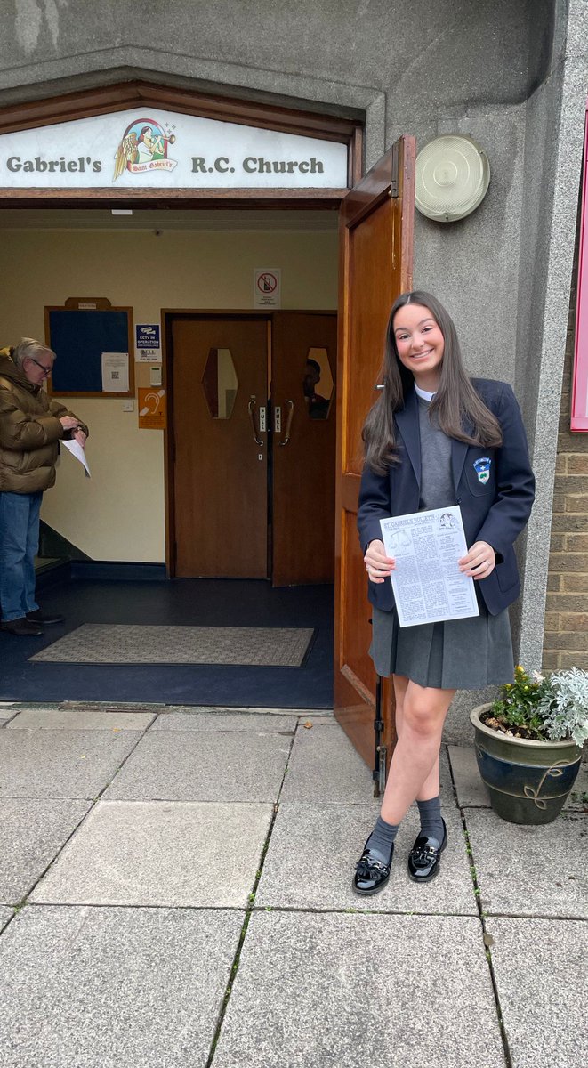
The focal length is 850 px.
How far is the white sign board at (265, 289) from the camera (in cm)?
710.9
